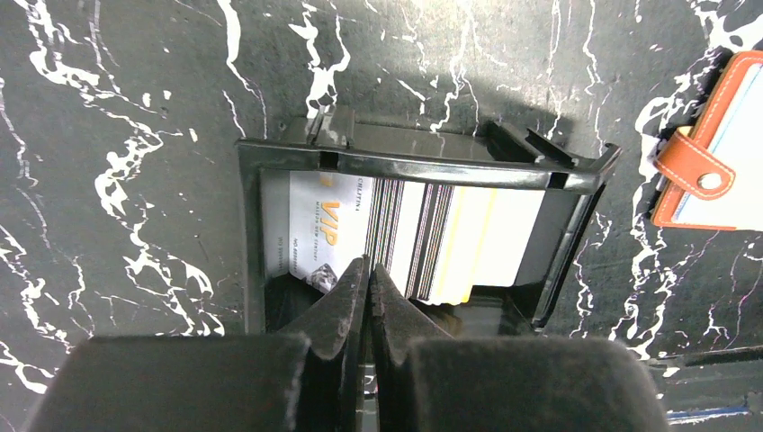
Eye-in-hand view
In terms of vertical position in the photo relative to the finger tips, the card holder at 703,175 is further up.
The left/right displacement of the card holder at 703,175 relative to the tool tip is 18.2 centimetres right.
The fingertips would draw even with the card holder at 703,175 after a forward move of 7.1 centimetres.
